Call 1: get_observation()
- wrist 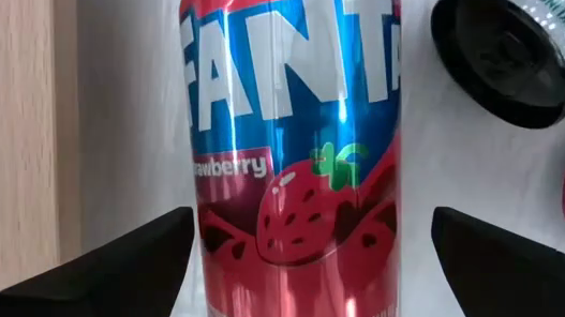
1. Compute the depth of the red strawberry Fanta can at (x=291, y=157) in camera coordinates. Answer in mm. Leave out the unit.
79
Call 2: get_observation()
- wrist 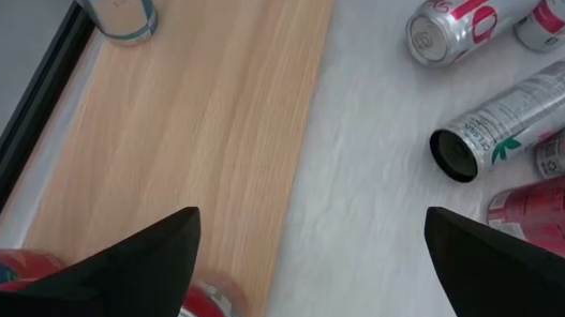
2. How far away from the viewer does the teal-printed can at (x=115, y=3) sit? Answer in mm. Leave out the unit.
264
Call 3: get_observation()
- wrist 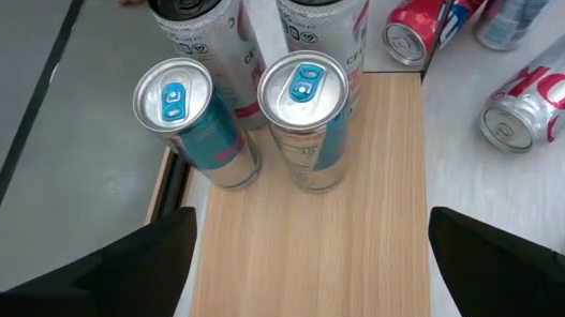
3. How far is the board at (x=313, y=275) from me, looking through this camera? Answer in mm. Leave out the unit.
283
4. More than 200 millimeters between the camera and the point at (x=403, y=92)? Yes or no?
yes
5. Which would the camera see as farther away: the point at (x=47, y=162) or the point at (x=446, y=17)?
point at (x=47, y=162)
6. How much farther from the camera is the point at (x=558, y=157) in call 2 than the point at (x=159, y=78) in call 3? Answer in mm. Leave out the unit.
102
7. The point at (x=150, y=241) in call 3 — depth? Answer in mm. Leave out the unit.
79
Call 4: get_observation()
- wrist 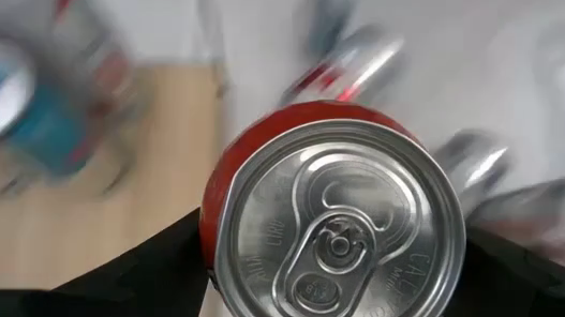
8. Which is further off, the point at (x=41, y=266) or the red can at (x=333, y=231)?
point at (x=41, y=266)
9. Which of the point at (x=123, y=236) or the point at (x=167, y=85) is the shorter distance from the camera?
point at (x=123, y=236)
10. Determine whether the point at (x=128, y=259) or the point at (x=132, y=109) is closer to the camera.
point at (x=128, y=259)
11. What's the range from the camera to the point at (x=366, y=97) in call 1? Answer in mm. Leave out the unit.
80
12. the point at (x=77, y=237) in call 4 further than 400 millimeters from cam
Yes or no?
no
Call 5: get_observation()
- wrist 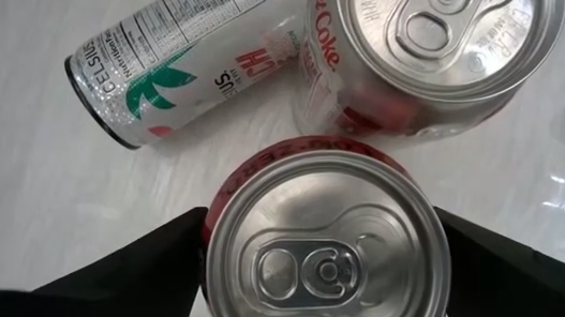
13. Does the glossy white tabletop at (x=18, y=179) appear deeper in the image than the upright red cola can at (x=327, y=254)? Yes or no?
yes
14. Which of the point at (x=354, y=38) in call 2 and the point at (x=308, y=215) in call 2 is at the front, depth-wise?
point at (x=308, y=215) in call 2
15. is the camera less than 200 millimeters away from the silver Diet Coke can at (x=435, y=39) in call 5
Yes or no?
yes
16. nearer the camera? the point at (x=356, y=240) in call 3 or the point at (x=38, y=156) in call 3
point at (x=356, y=240) in call 3
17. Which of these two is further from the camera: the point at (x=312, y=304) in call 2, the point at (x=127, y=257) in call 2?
point at (x=312, y=304) in call 2
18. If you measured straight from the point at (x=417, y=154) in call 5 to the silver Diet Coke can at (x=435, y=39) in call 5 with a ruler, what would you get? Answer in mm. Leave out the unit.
131
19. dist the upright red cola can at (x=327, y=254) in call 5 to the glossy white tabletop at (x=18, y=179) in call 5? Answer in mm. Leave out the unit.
205
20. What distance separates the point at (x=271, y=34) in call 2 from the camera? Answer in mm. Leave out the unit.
315
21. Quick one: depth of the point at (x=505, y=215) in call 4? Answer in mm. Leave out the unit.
273
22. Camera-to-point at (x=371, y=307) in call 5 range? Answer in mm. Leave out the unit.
79
